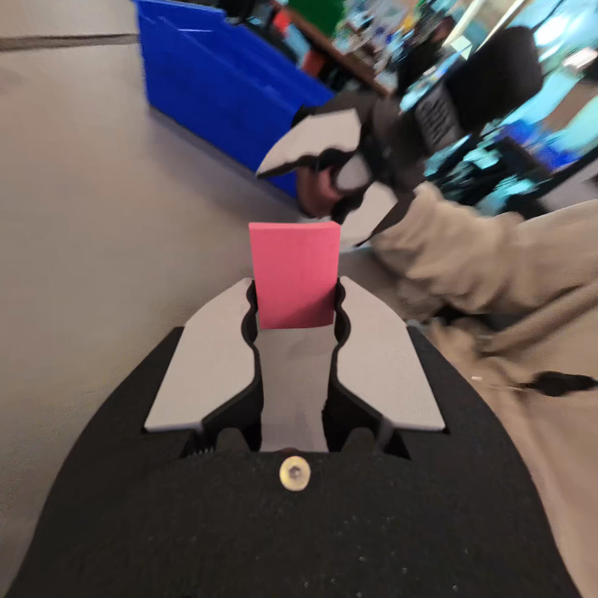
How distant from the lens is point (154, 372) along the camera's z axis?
7.5 cm

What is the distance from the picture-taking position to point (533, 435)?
0.953 feet

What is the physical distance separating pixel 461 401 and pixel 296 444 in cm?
16.7

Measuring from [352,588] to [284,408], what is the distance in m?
0.183

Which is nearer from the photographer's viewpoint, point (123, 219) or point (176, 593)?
point (176, 593)

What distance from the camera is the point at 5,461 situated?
0.427 ft

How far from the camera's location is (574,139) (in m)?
3.297

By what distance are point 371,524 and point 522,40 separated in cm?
22.8

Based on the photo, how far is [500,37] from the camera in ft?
0.455

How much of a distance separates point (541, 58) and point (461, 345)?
0.349m

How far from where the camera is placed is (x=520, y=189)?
3222mm

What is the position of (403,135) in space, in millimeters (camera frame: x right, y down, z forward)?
(86, -135, 208)

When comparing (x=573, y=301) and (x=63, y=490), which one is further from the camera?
(x=573, y=301)

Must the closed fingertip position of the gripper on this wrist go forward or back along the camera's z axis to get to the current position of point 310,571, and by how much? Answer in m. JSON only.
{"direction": "back", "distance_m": 0.105}

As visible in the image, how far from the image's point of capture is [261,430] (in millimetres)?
194

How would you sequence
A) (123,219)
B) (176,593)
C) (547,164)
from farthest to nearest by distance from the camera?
(547,164)
(123,219)
(176,593)

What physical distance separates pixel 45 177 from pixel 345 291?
0.961 feet

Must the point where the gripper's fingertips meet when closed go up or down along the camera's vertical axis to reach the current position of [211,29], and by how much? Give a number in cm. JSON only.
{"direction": "up", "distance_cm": 43.2}

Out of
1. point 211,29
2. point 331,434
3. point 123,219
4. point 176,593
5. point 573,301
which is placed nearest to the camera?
point 176,593

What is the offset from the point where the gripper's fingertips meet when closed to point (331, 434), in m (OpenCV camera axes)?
(0.030, 0.127, 0.074)

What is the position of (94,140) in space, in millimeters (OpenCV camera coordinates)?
(-224, -174, 274)

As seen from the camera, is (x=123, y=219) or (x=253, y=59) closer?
(x=123, y=219)

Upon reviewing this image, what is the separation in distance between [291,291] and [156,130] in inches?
14.07

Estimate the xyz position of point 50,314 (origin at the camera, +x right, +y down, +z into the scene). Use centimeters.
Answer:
(-17.1, 1.1, 17.3)

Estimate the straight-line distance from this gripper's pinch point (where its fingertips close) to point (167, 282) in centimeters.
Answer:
14.2

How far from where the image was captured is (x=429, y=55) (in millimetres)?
2629

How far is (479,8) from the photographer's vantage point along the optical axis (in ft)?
13.032
